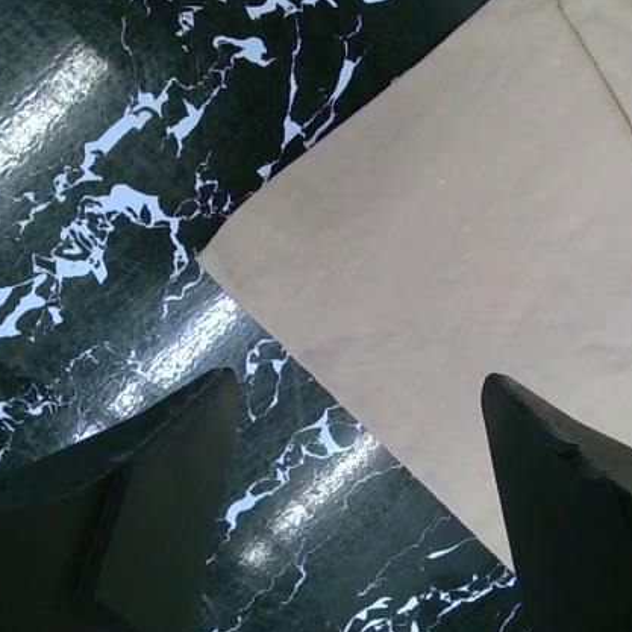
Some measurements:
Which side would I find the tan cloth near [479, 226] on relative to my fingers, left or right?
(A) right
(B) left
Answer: (A) right
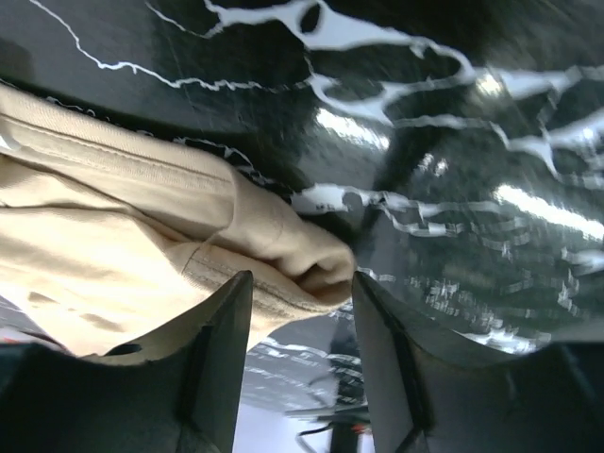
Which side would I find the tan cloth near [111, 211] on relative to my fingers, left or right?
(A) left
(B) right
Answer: (A) left
